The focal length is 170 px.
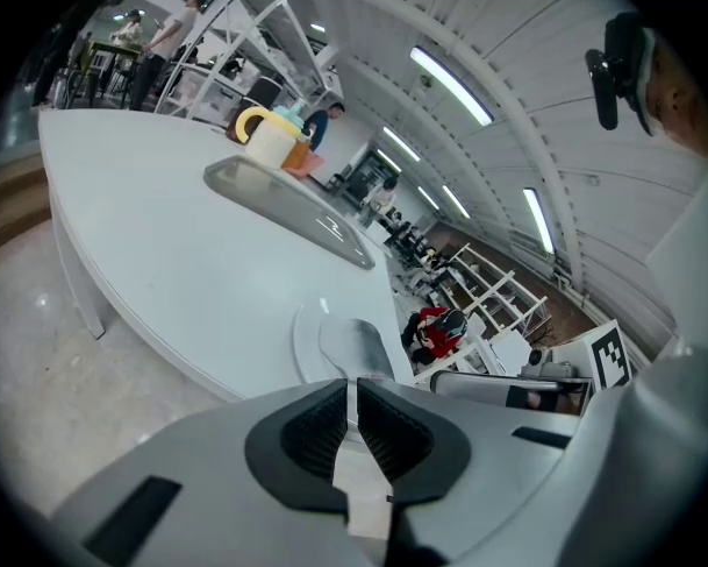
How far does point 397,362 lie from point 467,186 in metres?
5.009

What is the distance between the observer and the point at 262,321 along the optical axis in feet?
0.423

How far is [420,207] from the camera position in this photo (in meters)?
4.606

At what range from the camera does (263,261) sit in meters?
0.177

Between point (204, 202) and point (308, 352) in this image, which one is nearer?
point (308, 352)

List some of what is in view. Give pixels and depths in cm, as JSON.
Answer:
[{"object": "yellow mug", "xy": [270, 136], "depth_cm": 36.9}, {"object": "plate", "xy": [305, 340], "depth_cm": 14.0}]

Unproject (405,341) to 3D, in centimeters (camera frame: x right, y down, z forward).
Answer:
(58.9, 66.9, 192.0)

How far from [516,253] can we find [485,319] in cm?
197.8

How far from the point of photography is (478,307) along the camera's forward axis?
324.9cm

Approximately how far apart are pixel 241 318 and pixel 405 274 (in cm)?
428.6

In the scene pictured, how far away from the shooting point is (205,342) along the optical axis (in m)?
0.088

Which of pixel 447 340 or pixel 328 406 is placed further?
pixel 447 340

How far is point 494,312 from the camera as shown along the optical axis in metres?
3.110

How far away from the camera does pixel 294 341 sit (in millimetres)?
134

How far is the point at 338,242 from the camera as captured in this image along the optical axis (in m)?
0.360

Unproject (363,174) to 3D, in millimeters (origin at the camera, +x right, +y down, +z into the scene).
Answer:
(271, -3286, 4825)

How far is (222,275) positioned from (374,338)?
0.494 ft
